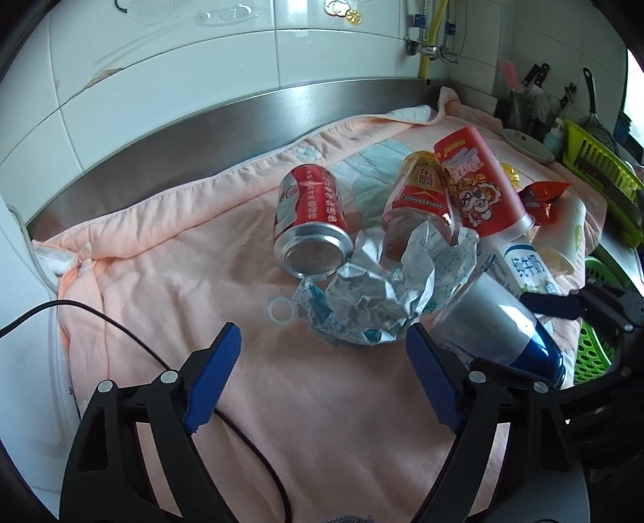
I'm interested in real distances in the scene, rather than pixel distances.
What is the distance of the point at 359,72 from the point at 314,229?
0.430 meters

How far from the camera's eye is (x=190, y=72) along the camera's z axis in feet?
0.735

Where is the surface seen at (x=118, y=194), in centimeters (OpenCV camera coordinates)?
(-27.6, -8.7, 24.0)

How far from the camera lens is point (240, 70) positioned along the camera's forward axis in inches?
10.54

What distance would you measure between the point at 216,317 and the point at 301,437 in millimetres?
120

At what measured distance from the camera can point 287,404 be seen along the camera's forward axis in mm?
151

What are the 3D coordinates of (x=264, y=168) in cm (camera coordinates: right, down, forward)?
(-8.3, -12.8, 32.6)

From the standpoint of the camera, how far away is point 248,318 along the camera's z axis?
19.6 centimetres

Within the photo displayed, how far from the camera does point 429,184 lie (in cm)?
21.7

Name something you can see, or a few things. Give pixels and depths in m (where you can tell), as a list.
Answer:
- clear red-labelled bottle [419, 201]
- green dish rack [600, 165]
- steel backsplash [201, 133]: 0.279 m
- pink towel [169, 282]: 0.216 m
- crumpled foil wrapper [378, 298]: 0.120 m
- red cup [479, 185]: 0.190 m

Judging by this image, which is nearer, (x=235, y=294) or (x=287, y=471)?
(x=287, y=471)

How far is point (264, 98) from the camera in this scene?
307 mm

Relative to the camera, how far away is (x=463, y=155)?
19.2 centimetres

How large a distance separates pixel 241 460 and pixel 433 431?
135 millimetres

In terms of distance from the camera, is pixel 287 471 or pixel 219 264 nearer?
pixel 287 471

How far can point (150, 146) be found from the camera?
24.0 centimetres

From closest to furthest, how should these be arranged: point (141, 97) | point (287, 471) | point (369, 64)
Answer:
point (287, 471) < point (141, 97) < point (369, 64)

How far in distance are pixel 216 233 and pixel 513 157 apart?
644 mm
